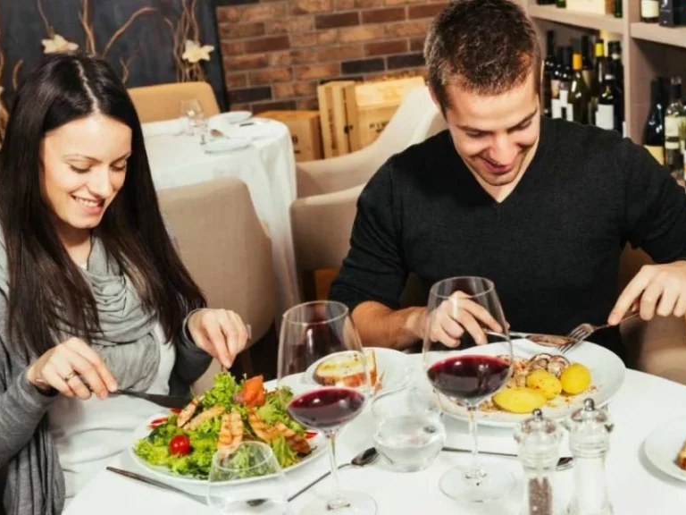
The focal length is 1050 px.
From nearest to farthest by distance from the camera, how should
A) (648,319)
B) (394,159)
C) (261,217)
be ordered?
(648,319)
(394,159)
(261,217)

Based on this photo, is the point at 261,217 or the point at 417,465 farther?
the point at 261,217

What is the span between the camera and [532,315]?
1.85m

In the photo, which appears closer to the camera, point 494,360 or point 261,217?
point 494,360

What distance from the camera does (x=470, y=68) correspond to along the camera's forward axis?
1.65 meters

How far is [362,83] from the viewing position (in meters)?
5.54

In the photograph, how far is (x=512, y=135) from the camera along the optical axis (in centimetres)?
165

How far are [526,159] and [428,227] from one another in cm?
21

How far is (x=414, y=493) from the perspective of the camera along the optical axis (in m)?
1.23

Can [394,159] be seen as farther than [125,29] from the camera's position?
No

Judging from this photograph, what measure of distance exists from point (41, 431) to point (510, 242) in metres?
0.84

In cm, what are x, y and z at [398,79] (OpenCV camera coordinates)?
(29, -94, 550)

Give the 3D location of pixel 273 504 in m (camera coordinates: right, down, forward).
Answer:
(-0.07, 0.24, 1.02)

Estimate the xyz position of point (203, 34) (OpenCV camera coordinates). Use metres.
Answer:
(-0.74, -1.18, 5.56)

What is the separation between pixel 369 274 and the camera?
1.95 meters

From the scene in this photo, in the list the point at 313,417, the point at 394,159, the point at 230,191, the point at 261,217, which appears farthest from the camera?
the point at 261,217

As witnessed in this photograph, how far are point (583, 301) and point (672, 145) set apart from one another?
124 centimetres

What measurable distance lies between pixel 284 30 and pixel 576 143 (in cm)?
385

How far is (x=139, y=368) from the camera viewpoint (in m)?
1.77

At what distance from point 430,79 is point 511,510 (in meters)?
0.81

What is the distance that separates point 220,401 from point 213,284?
156 centimetres

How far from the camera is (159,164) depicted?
3.74m

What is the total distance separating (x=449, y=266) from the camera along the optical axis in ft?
6.13
